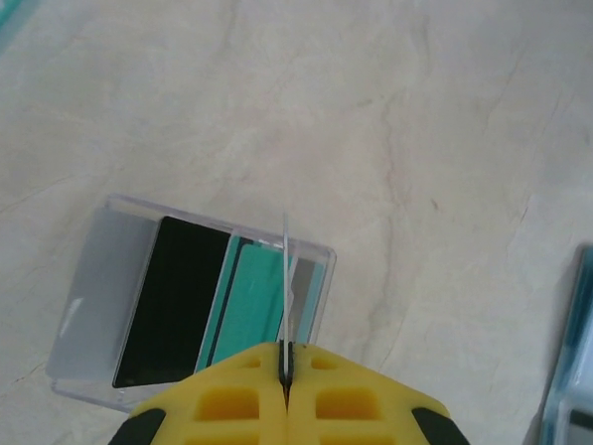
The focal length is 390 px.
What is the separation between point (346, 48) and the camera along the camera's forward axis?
25.5 cm

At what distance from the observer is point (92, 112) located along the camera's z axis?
0.274 m

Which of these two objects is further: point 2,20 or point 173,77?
point 2,20

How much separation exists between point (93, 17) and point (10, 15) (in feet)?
0.241

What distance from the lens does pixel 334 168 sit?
24.7 centimetres

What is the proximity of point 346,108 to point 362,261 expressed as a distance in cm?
9.8

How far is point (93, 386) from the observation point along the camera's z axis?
19.0 centimetres

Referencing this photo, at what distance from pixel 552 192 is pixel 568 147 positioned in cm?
2.8

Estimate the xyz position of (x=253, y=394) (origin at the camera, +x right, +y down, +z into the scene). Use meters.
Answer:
(-0.008, 0.031, 0.069)

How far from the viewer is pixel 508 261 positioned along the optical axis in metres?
0.227

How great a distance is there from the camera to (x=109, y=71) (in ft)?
0.907

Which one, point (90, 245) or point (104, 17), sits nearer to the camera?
point (90, 245)

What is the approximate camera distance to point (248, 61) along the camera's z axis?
10.36 inches

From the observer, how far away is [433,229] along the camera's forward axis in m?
0.234

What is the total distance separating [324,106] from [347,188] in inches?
2.20

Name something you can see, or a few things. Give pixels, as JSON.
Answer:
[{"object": "clear tray", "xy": [97, 289]}]

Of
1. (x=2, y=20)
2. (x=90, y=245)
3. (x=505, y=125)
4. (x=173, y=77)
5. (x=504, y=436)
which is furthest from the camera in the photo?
(x=2, y=20)

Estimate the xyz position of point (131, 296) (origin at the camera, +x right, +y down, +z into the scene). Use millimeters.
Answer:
(-84, 38, 196)
